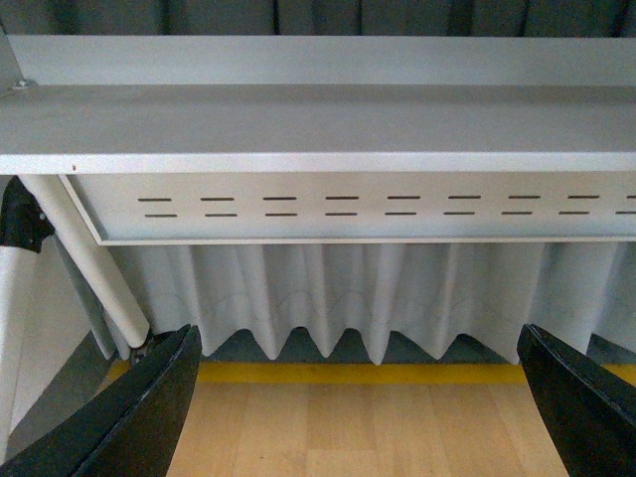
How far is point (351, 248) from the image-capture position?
2.377ft

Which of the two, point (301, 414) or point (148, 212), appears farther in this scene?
point (301, 414)

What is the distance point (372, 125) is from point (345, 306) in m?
0.42

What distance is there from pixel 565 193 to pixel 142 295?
720 mm

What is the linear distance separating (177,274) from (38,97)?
1.118 feet

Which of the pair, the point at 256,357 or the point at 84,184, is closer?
the point at 84,184

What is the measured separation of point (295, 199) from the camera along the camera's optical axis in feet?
1.91

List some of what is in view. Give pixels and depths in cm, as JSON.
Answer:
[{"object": "white table leg", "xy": [83, 252], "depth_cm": 56.7}]

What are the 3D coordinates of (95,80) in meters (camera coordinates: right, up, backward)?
(-0.289, 0.213, -0.511)

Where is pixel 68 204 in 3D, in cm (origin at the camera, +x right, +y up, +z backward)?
(-33.6, 5.4, -53.0)

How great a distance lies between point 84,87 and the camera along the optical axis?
20.48 inches

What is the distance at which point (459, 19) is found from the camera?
1.676ft

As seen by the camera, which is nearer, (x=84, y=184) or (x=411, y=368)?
(x=84, y=184)

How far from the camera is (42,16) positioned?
1.619ft

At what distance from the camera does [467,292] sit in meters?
0.77

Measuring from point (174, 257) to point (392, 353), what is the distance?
464 millimetres

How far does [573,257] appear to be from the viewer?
0.69 m

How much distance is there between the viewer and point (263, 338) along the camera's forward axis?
0.76 metres
